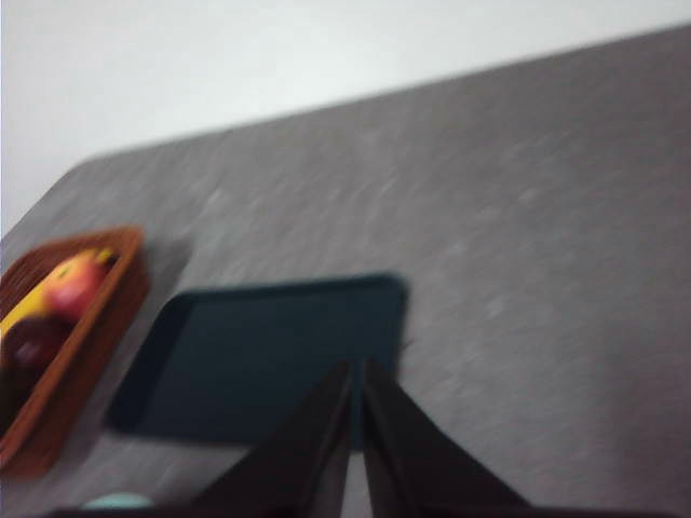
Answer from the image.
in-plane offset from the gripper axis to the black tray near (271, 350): 7.3 centimetres left, 16.0 centimetres down.
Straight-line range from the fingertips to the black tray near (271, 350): 32.0 centimetres.
